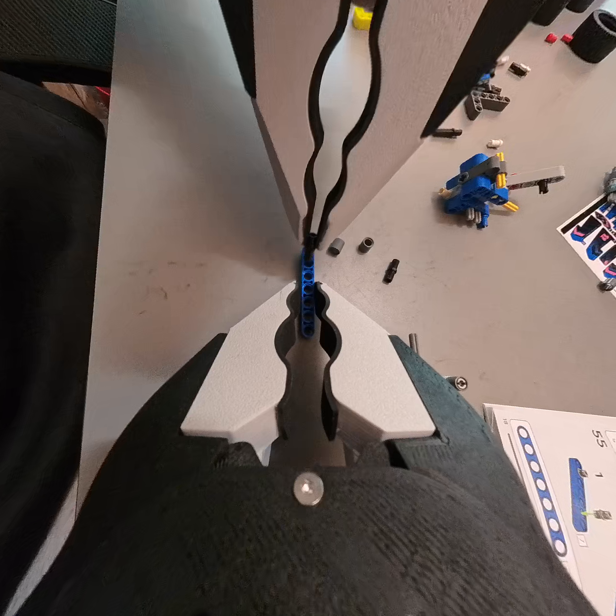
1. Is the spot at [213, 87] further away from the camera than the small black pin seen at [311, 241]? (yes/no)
Yes
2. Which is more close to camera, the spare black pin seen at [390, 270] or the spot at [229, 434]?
The spot at [229, 434]
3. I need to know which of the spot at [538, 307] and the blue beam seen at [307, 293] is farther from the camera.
The spot at [538, 307]
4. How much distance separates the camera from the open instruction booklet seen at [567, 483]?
5.4 inches
